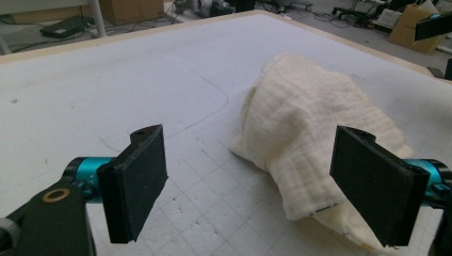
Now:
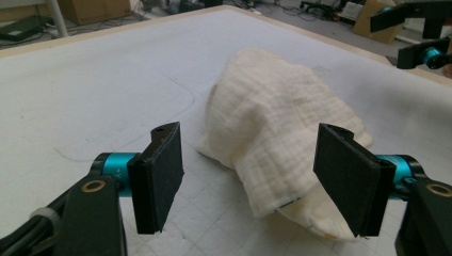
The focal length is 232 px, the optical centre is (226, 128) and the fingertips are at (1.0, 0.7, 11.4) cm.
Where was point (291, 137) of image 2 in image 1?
[329, 143]
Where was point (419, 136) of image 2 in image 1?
out of view
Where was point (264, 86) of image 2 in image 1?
[304, 92]
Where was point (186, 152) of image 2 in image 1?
[219, 151]
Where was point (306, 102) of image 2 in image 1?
[344, 110]
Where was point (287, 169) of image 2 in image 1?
[325, 174]
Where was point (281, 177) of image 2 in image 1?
[319, 182]
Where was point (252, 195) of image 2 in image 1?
[287, 197]
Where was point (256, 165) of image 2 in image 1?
[293, 168]
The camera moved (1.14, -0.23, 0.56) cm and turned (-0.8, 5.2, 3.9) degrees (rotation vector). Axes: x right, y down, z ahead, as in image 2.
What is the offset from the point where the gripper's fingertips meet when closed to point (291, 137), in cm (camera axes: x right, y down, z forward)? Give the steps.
In image 1: (329, 143)
Lens distortion: small
Without the rotation = (329, 143) rotated by (0.8, -5.2, -3.9) degrees = (305, 133)
Parallax in x = 305 - 291 = 14 px
Pixels from centre = 305 - 226 = 79 px
Depth = (focal length * move right - pixels from centre * move ahead) / parallax = (232 * 1.14 - 79 * 0.56) / 14 = (264.48 - 44.24) / 14 = 220.24 / 14 = 15.7 cm
Right of the camera = (x - centre x) * depth / focal length = (291 - 226) * 15.7 / 232 = 4.4 cm
Down from the camera = (y - centre y) * depth / focal length = (137 - 128) * 15.7 / 232 = 0.6 cm
From the fingertips = (right, down, depth) - fingertips = (4.4, 0.6, 15.7) - (1.0, 0.7, 11.4) = (3.4, -0.1, 4.3) cm
Would the fingertips close on that exact spot? no
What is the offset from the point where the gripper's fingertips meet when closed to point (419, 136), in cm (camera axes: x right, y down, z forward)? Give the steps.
In image 1: out of view, so can't triangulate
Estimated depth: about 26.6 cm
Right of the camera: about 22.4 cm
Down from the camera: about 0.9 cm
From the fingertips = (right, down, depth) - fingertips = (22.4, 0.9, 26.6) - (1.0, 0.7, 11.4) = (21.4, 0.2, 15.2) cm
Would the fingertips close on that exact spot? no
